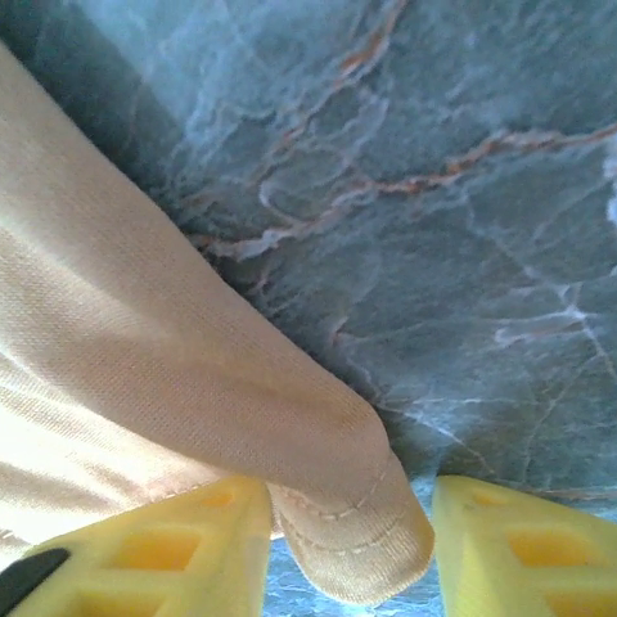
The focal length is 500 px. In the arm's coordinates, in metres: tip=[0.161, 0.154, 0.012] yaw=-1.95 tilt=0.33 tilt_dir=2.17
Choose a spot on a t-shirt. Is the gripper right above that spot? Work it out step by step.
T-shirt: at (12, 387)
Going straight down, the gripper lands at: (353, 493)
Gap right in the image ≈ -0.056 m
Gap up in the image ≈ 0.024 m
Image right, in the arm's axes = (cos(yaw), sin(yaw)) = (cos(-1.95), sin(-1.95)) = (-0.370, -0.929)
Image up, in the arm's axes = (-sin(yaw), cos(yaw)) = (0.929, -0.370)
Move = gap right × image right + gap up × image up = -0.056 × (-0.370, -0.929) + 0.024 × (0.929, -0.370) = (0.043, 0.043) m
Target = tip + move = (0.161, 0.154) + (0.043, 0.043) = (0.204, 0.197) m
Distance to move = √(0.043² + 0.043²) = 0.061 m
Lined up (within 0.02 m)? 0.061 ≥ 0.02, so no
